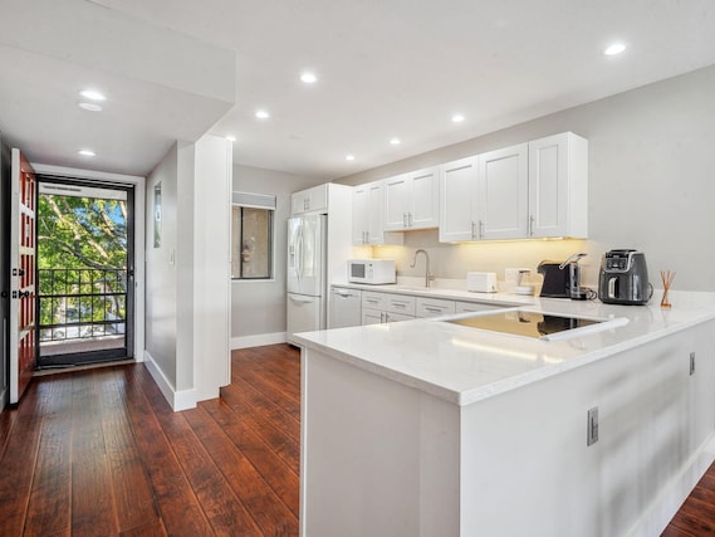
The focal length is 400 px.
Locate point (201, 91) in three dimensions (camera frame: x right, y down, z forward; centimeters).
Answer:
(-88, -100, 225)

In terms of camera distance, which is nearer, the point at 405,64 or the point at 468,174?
the point at 405,64

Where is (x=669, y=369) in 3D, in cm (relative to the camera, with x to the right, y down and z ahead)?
(148, 48, 185)

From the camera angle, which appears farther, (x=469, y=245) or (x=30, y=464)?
(x=469, y=245)

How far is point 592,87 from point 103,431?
415 cm

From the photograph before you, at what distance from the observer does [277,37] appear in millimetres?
2212

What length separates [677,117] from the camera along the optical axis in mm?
2569

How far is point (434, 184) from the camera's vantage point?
156 inches

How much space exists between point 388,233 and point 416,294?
1250 mm

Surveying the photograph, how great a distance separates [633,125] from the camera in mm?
2775

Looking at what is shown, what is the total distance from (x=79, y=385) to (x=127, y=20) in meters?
3.23

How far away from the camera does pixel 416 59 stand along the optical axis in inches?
96.4

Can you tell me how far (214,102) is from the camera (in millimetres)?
2350

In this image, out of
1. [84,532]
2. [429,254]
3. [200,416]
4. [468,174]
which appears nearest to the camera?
[84,532]

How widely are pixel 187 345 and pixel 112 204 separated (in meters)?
2.44

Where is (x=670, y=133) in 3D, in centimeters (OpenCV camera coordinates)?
(209, -90, 260)

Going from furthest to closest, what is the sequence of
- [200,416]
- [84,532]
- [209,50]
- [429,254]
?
[429,254] → [200,416] → [209,50] → [84,532]

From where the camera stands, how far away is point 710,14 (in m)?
1.96

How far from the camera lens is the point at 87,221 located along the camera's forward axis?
4.53m

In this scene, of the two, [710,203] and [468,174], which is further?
[468,174]

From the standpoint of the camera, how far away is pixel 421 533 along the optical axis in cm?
100

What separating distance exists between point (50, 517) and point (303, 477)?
1.32 m

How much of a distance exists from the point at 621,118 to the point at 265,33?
2513 millimetres
